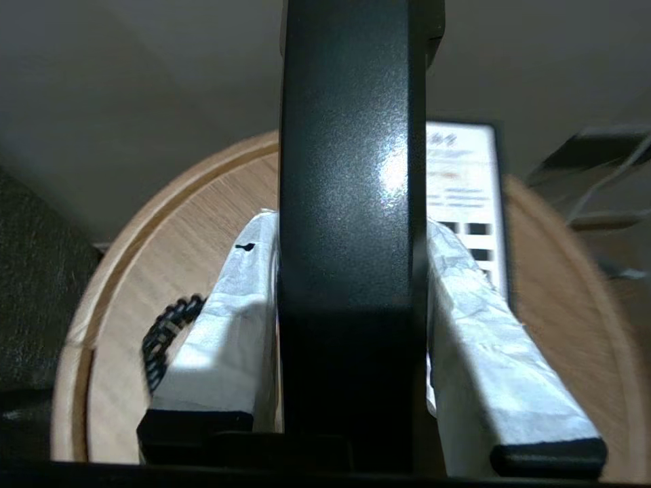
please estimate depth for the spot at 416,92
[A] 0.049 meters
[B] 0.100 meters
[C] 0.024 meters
[B] 0.100 meters
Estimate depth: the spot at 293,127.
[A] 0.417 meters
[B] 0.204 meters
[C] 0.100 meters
[C] 0.100 meters
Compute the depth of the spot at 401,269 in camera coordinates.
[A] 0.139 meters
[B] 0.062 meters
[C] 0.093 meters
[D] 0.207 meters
[C] 0.093 meters
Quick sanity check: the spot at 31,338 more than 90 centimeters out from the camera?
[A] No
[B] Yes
[A] No
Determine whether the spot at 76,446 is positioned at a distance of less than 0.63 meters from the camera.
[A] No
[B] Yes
[B] Yes
